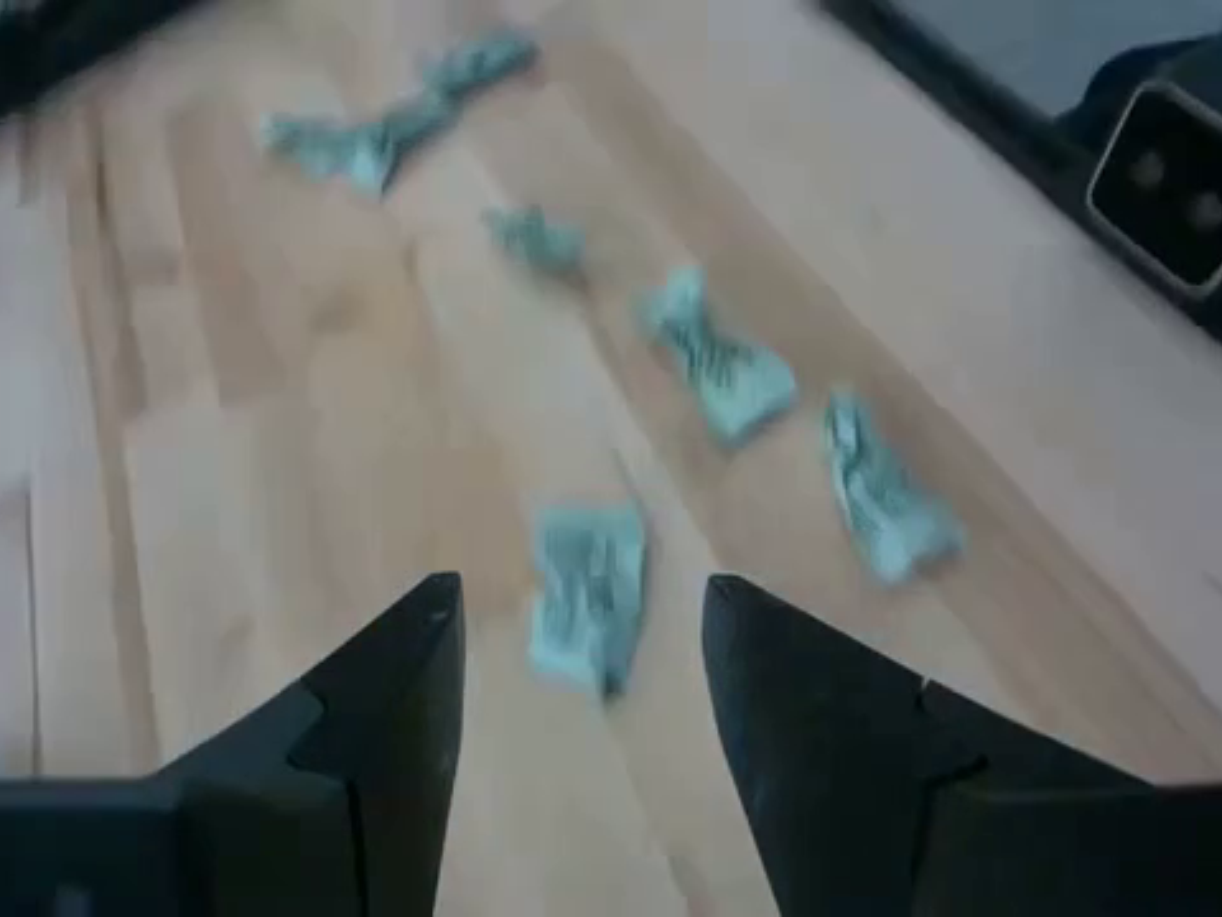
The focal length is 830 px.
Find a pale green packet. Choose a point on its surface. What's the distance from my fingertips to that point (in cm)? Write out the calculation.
Where the fingertips would meet: at (588, 613), depth: about 11.0 cm
Pale green packet: at (902, 526), depth: about 20.5 cm
Ahead = object depth - fingertip depth = 20.5 - 11.0 = 9.5 cm
Right of the fingertips: about 8.7 cm
Down from the fingertips: about -0.5 cm
Total distance = sqrt(ahead^2 + right^2 + down^2) = sqrt(9.5^2 + 8.7^2 + (-0.5)^2) = 12.9 cm
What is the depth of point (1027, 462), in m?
0.209
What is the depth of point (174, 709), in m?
0.256
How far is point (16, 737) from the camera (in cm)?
27.0
